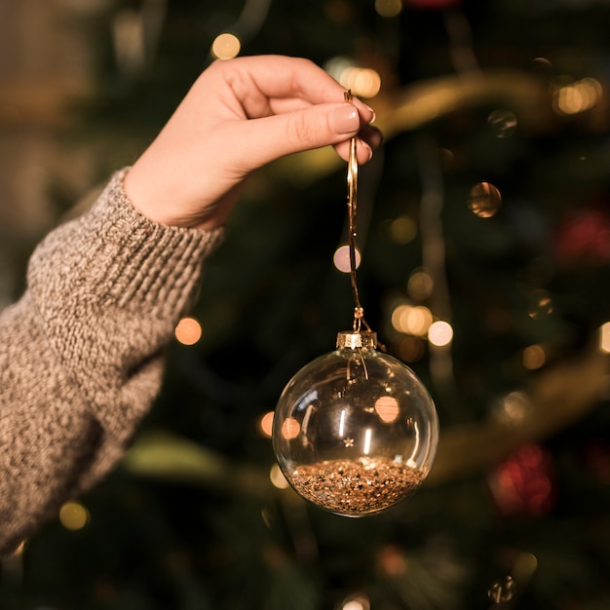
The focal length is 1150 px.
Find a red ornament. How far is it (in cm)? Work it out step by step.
Position in the image: (524, 482)
Endpoints: (508, 515), (543, 447)
Size in the image = sqrt((543 - 508)**2 + (515 - 447)**2) = 76 px
Real size ~ 6.3 cm
Distance = focal length * real size / size in the image = 1150 * 6.3 / 76 = 95.3 cm
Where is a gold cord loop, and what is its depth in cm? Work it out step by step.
Position in the image: (352, 228)
Endpoints: (348, 90), (358, 331)
Size in the image = sqrt((358 - 348)**2 + (331 - 90)**2) = 241 px
Real size ~ 11.6 cm
Distance = focal length * real size / size in the image = 1150 * 11.6 / 241 = 55.4 cm
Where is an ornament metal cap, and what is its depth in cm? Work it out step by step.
Position in the image: (357, 339)
Endpoints: (337, 340), (376, 339)
Size in the image = sqrt((376 - 337)**2 + (340 - 339)**2) = 39 px
Real size ~ 1.9 cm
Distance = focal length * real size / size in the image = 1150 * 1.9 / 39 = 56.0 cm
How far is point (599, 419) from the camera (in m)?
1.03
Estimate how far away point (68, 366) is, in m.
0.61
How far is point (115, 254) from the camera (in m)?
0.59
